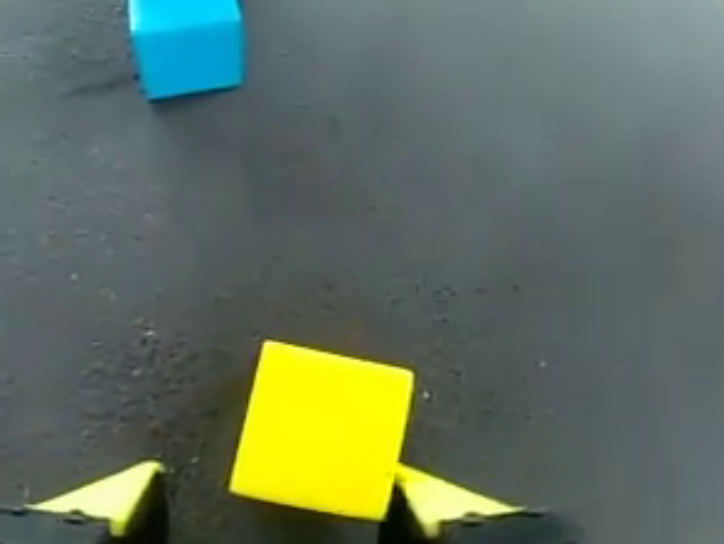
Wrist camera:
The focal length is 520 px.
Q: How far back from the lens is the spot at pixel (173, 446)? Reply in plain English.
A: The estimated depth of the spot at pixel (173, 446) from the camera is 11.6 centimetres.
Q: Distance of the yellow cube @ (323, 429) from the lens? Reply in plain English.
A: Along the camera's viewing axis, the yellow cube @ (323, 429) is 9.6 centimetres out.
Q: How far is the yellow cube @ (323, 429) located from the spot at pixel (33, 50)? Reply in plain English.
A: In the real scene, the yellow cube @ (323, 429) and the spot at pixel (33, 50) are separated by 16.2 centimetres, point to point.
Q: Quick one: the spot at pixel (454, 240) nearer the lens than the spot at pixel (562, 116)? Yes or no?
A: yes
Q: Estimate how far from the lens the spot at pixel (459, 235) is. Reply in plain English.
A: Measured from the camera, the spot at pixel (459, 235) is 15.1 centimetres away.
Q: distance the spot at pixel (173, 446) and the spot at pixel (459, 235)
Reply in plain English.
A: The direct distance between the spot at pixel (173, 446) and the spot at pixel (459, 235) works out to 9.8 centimetres.
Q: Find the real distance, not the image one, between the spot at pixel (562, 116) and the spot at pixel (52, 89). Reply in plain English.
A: Straight-line distance, the spot at pixel (562, 116) to the spot at pixel (52, 89): 17.9 centimetres.
